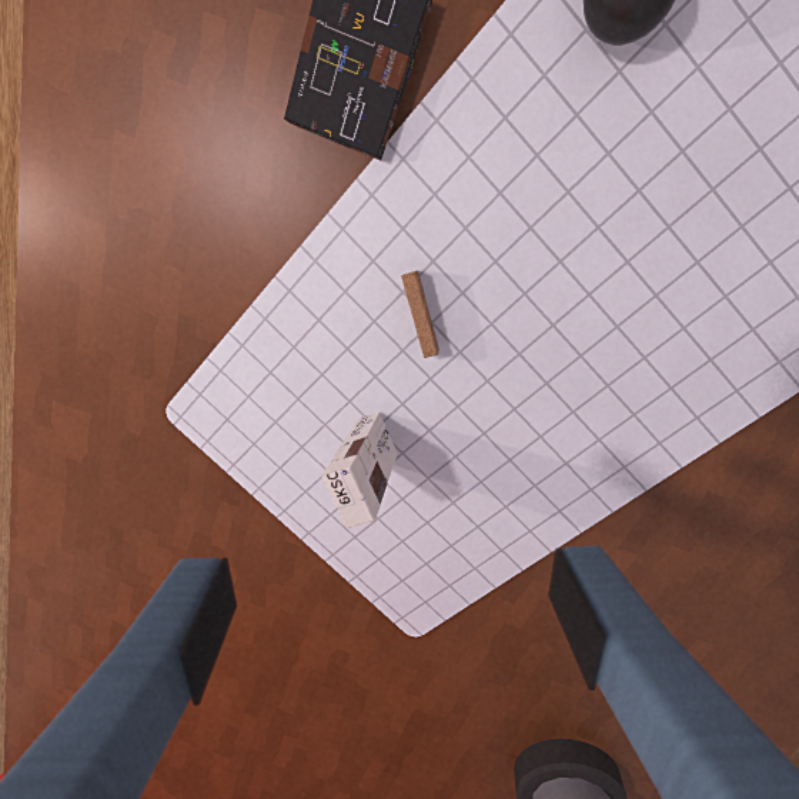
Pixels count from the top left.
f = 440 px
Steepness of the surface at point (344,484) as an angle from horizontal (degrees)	0 degrees
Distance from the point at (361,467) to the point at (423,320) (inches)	3.7 inches
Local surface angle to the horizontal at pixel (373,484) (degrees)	90 degrees
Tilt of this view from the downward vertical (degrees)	21 degrees
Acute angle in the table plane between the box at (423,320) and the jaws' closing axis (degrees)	75 degrees
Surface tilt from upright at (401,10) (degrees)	90 degrees
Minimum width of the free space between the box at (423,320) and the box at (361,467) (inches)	2.0 inches
